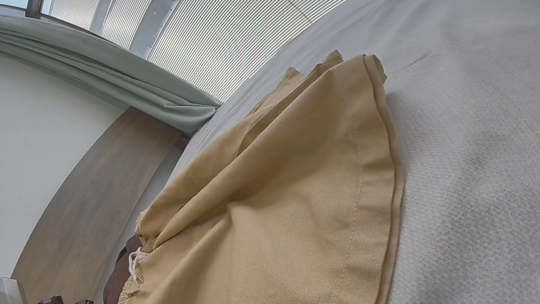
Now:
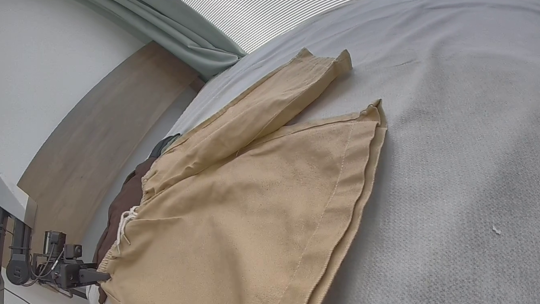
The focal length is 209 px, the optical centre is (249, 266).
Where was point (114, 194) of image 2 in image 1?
[113, 266]
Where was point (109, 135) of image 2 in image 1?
[101, 208]
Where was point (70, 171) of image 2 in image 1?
[66, 249]
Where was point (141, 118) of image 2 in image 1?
[131, 185]
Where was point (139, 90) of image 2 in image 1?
[124, 158]
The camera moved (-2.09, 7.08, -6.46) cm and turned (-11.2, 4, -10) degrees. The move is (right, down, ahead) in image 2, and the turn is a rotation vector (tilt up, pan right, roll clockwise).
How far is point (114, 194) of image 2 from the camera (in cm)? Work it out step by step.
Match in image 1: (113, 266)
Lens distortion: too large to triangulate
Depth ≈ 86.5 cm
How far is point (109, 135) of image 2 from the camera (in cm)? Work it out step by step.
Match in image 1: (101, 208)
Lens distortion: too large to triangulate
Depth ≈ 80.4 cm
